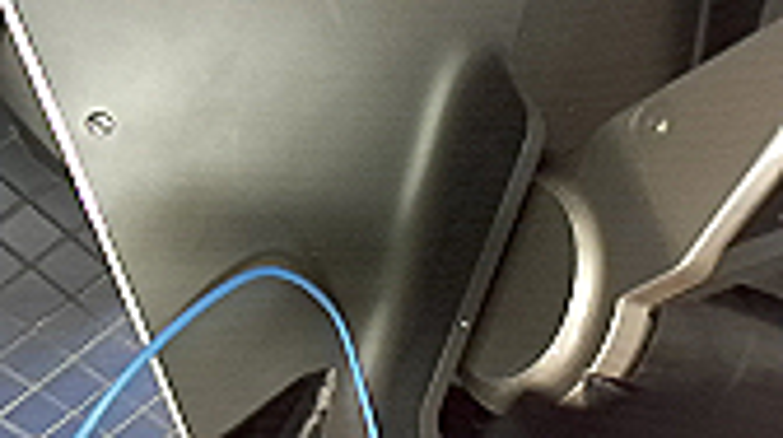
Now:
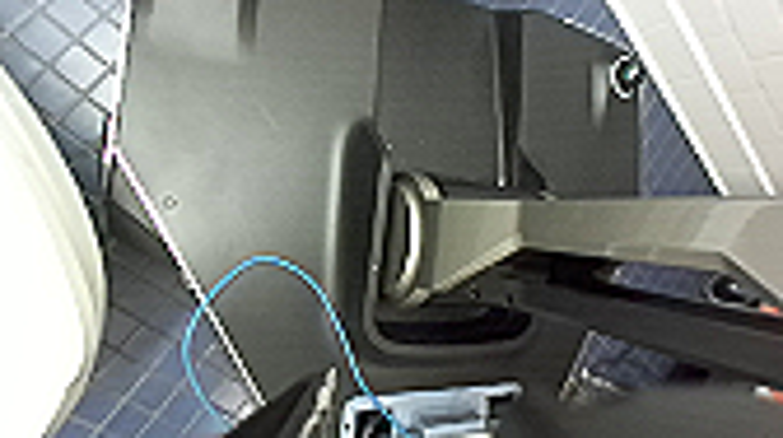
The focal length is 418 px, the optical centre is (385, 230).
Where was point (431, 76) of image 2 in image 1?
[608, 1]
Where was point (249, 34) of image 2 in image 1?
out of view
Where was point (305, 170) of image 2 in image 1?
[375, 116]
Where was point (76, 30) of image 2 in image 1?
out of view
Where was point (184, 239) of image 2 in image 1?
[116, 207]
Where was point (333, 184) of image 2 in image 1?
[419, 153]
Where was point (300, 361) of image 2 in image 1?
out of view
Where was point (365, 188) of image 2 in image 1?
[480, 176]
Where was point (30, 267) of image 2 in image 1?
out of view
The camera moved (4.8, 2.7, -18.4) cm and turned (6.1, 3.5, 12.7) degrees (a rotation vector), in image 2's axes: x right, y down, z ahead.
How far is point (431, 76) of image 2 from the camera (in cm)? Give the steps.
In image 1: (608, 1)
Lens distortion: small
Corrected for the turn = (608, 1) rotated by (-6.1, -3.5, -12.7) degrees = (519, 24)
Parallax in x = 519 - 431 = 88 px
Pixels from centre = 519 - 385 = 134 px
Depth = (focal length * move right - pixels from centre * move ahead) / parallax = (418 * 4.8 - 134 * (-18.4)) / 88 = (2006.4 - (-2465.6)) / 88 = 4472 / 88 = 50.8 cm
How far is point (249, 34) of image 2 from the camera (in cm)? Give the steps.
In image 1: out of view, so can't triangulate
Depth ~ 38.3 cm
